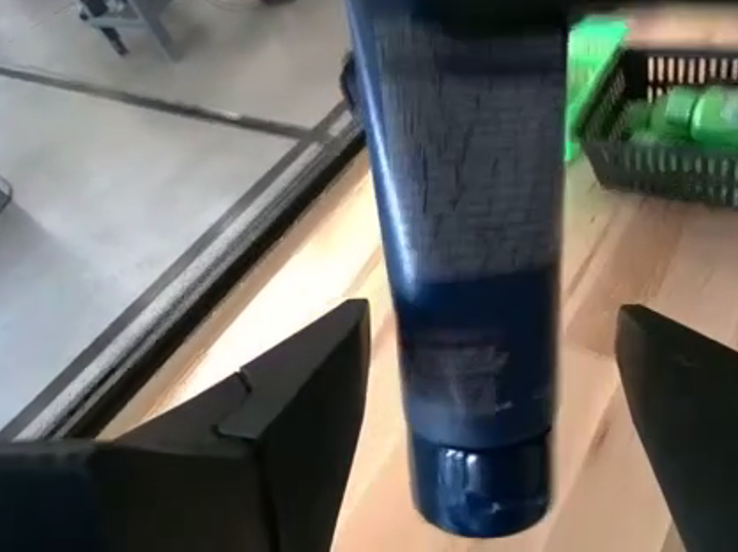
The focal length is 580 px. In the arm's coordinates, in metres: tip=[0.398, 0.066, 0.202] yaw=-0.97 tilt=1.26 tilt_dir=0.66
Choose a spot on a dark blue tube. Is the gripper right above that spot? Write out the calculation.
Dark blue tube: at (466, 234)
Where the gripper would land: (495, 338)
Offset right in the picture ≈ -0.001 m
Offset up in the picture ≈ 0.001 m
Picture right, in the arm's axes = (cos(yaw), sin(yaw)) = (cos(-0.97), sin(-0.97)) = (0.565, -0.825)
Picture up, in the arm's axes = (-sin(yaw), cos(yaw)) = (0.825, 0.565)
Move = offset right × picture right + offset up × picture up = -0.001 × (0.565, -0.825) + 0.001 × (0.825, 0.565) = (0.000, 0.001) m
New position = tip + move = (0.398, 0.066) + (0.000, 0.001) = (0.398, 0.067) m
Length of the move = √(0.000² + 0.001²) = 0.001 m
Lined up (within 0.02 m)? 0.001 < 0.02, so yes
